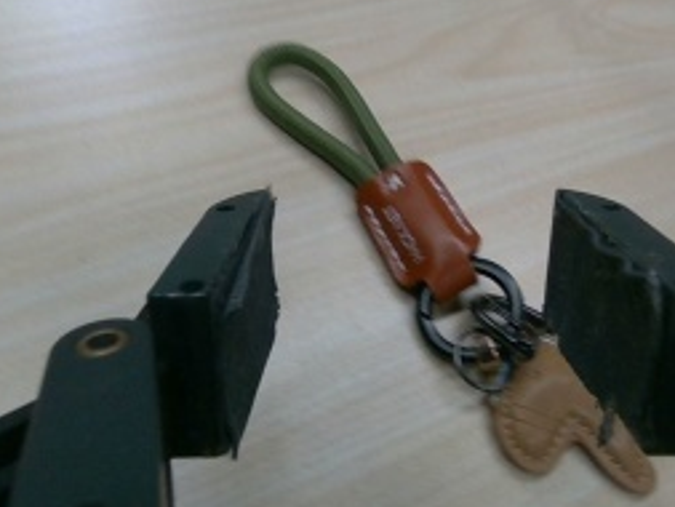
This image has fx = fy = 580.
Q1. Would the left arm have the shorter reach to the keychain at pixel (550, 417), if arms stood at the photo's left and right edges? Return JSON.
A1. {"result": "no"}

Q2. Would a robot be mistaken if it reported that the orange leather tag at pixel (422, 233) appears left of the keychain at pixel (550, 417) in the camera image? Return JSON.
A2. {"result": "no"}

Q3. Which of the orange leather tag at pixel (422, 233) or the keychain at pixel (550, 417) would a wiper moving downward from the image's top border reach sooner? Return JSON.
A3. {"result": "the orange leather tag"}

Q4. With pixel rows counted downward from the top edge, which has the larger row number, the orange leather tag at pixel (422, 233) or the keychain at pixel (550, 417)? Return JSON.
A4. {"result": "the keychain"}

